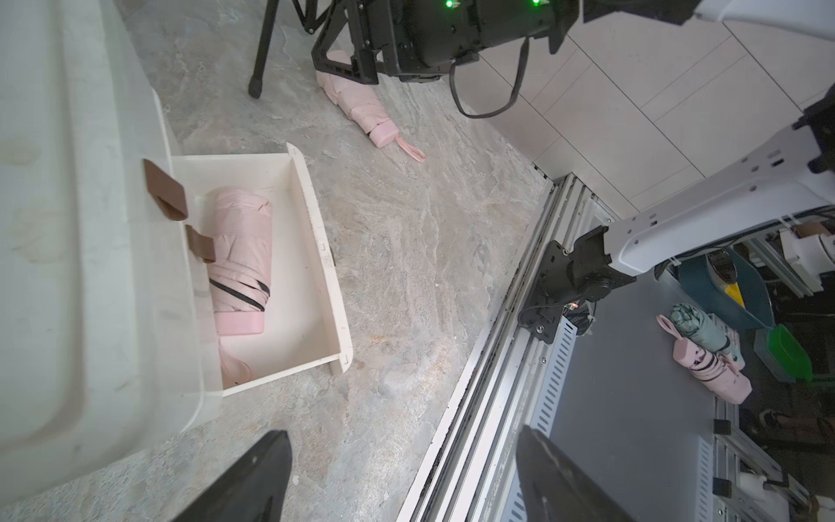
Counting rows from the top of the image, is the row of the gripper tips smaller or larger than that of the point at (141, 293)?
larger
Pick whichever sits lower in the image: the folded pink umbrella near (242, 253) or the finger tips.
the finger tips
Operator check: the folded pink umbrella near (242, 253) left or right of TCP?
left
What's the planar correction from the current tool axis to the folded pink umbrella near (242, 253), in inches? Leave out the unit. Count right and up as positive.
-7.3, -1.7
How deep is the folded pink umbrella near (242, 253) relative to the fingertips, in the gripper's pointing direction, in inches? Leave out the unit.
9.5
